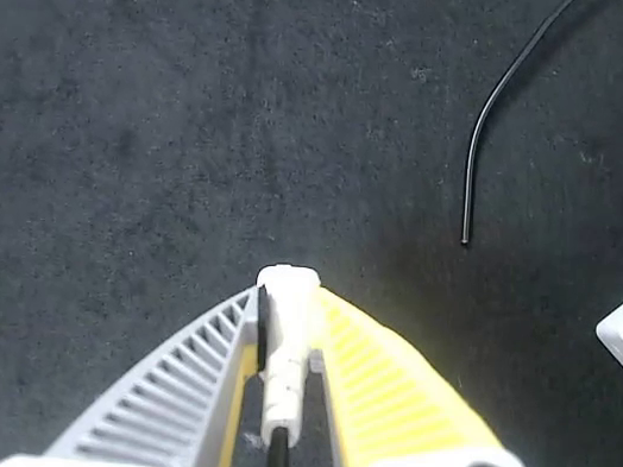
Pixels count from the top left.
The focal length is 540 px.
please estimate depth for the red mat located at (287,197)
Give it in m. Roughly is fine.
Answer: Not in frame.
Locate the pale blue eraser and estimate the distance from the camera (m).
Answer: Not in view.
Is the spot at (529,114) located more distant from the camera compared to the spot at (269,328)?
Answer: Yes.
